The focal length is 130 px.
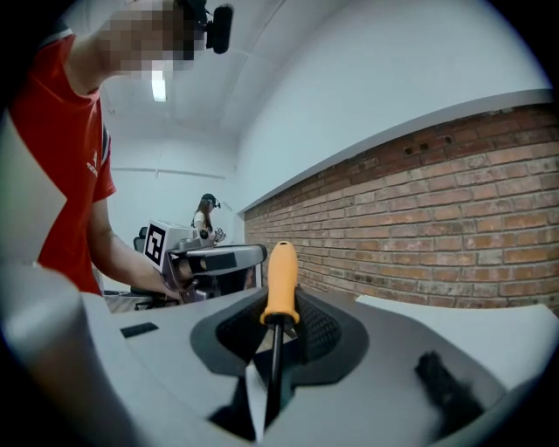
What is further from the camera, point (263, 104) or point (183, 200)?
point (183, 200)

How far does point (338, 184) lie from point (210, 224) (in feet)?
5.12

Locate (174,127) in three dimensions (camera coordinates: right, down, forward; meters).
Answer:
(-2.112, -1.907, 1.822)

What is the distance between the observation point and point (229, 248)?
15.9 cm

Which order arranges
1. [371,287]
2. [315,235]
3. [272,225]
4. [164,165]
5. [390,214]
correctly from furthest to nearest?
[164,165] → [272,225] → [315,235] → [371,287] → [390,214]

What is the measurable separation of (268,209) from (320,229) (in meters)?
0.82

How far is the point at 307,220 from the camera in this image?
3.245 ft

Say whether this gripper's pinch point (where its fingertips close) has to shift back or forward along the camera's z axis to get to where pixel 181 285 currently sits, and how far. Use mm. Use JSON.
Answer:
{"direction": "forward", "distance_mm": 51}

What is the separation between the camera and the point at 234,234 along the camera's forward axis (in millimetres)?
2322

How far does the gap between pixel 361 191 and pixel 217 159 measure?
2.59 metres

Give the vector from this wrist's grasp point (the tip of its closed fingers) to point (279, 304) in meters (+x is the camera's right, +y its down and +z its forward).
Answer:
(0.006, 0.007, -0.018)

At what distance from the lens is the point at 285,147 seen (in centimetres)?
103.0

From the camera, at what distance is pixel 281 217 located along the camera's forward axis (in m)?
1.31

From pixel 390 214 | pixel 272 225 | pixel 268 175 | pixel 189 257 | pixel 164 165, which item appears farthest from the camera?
pixel 164 165

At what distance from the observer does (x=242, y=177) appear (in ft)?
6.74

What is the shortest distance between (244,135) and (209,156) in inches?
30.83

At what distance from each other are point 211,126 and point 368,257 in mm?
3252

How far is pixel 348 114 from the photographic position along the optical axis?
0.53 metres

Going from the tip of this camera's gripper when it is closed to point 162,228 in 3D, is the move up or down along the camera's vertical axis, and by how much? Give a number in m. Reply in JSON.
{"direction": "up", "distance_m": 0.046}

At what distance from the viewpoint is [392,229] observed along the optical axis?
49.3 cm

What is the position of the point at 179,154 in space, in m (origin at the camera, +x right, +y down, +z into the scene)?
(-1.870, -1.261, 1.910)

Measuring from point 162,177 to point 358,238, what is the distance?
2.85m

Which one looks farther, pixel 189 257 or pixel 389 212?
pixel 389 212

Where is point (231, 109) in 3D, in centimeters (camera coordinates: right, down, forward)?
(-88.4, -200.8, 181.2)

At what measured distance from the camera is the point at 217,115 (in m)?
1.92

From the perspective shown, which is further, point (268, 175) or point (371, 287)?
point (268, 175)

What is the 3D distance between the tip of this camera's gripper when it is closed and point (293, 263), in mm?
26
